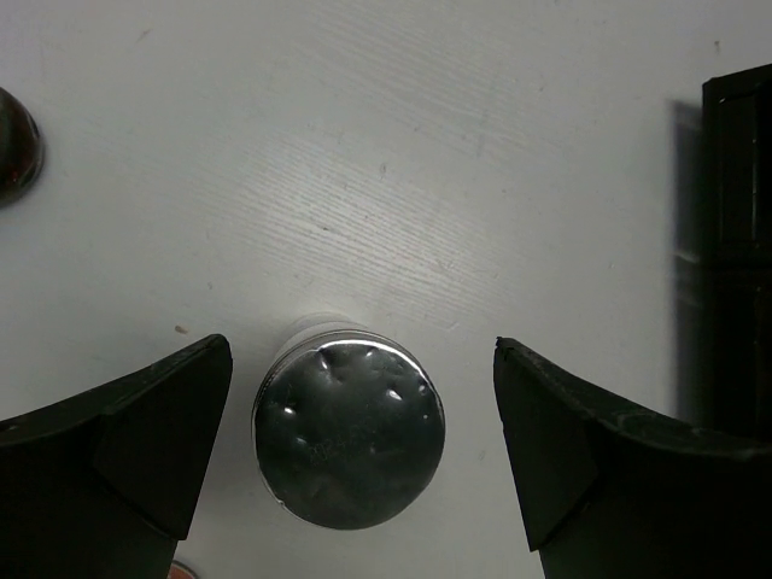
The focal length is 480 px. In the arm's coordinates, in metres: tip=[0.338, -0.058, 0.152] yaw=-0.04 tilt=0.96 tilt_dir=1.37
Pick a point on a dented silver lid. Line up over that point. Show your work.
Dented silver lid: pixel (349, 431)
Spot straight below the gripper: (359, 347)
Error right in the image ≈ -0.005 m
Error up in the image ≈ -0.023 m
Image right, in the arm's axes = (cos(yaw), sin(yaw)) = (cos(-0.04), sin(-0.04)) = (0.999, -0.040)
Image up, in the arm's axes = (-sin(yaw), cos(yaw)) = (0.040, 0.999)
Move = error right × image right + error up × image up = -0.005 × (0.999, -0.040) + (-0.023) × (0.040, 0.999) = (-0.006, -0.023) m
Goal = tip + move = (0.338, -0.058) + (-0.006, -0.023) = (0.332, -0.081) m
Length of the move = √((-0.006)² + (-0.023)²) = 0.024 m
Lined up already (within 0.02 m)? 0.024 ≥ 0.02, so no
